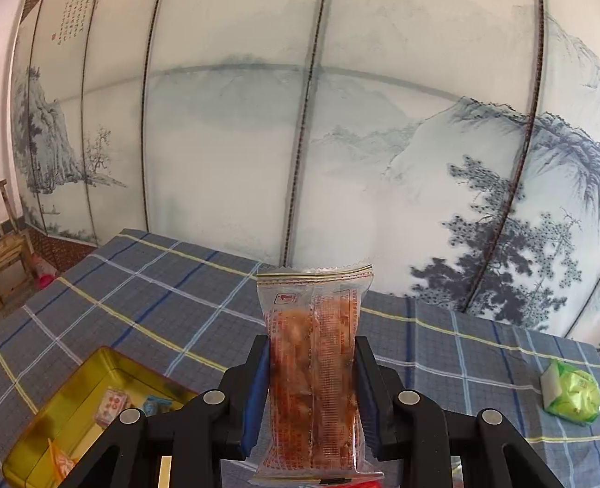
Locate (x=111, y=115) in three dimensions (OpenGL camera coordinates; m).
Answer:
(-0.655, 0.463, -0.761)

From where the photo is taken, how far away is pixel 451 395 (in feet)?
1.082

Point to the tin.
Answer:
(58, 419)

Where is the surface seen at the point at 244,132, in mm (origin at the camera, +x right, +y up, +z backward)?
(-134, 273, -649)

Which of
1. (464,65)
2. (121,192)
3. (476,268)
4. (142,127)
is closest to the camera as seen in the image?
(464,65)

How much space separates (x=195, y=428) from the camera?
0.189ft

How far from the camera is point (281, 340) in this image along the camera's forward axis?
0.114 m

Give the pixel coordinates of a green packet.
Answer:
[572,391]

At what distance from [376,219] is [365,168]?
12.2 cm

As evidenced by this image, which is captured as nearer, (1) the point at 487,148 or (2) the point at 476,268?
(1) the point at 487,148

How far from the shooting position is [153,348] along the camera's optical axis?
35.1 centimetres

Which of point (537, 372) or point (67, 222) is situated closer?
point (537, 372)

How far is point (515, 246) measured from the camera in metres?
0.550

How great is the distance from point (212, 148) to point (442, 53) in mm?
593

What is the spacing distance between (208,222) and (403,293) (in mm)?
566

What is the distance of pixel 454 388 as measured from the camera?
0.341 meters

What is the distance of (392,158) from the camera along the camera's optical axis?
576 mm

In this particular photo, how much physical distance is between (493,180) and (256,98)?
56.8 centimetres

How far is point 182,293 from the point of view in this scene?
0.472 metres
